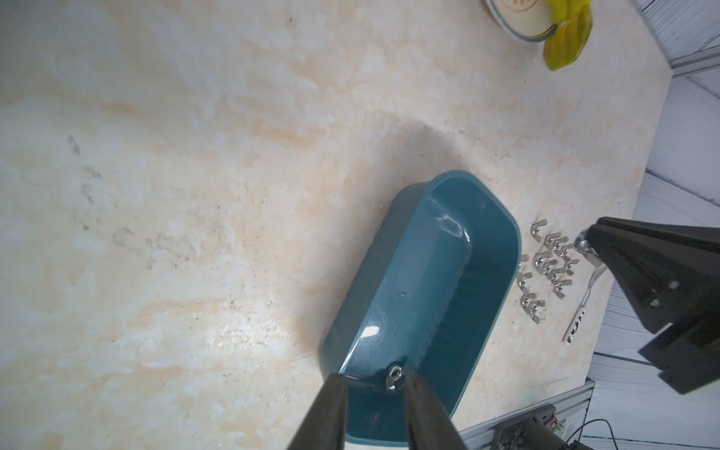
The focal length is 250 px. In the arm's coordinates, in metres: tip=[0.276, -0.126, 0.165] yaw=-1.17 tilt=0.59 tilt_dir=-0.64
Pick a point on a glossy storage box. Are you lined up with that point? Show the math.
Glossy storage box: pixel (426, 296)
Where the gripper would land: (282, 267)
Gap right in the image: about 0.165 m
Gap up in the image: about -0.058 m
Image right, in the arm's axes = (cos(yaw), sin(yaw)) = (cos(-1.17), sin(-1.17)) = (0.390, -0.921)
Image up, in the arm's axes = (-sin(yaw), cos(yaw)) = (0.921, 0.390)
Move = gap right * image right + gap up * image up = 0.165 * (0.390, -0.921) + (-0.058) * (0.921, 0.390) = (0.011, -0.175) m
New position = tip + move = (0.276, -0.126) + (0.011, -0.175) = (0.287, -0.301) m
Distance to move = sqrt(0.011^2 + (-0.175)^2) = 0.175 m
Lined up (within 0.02 m)? 0.175 >= 0.02, so no
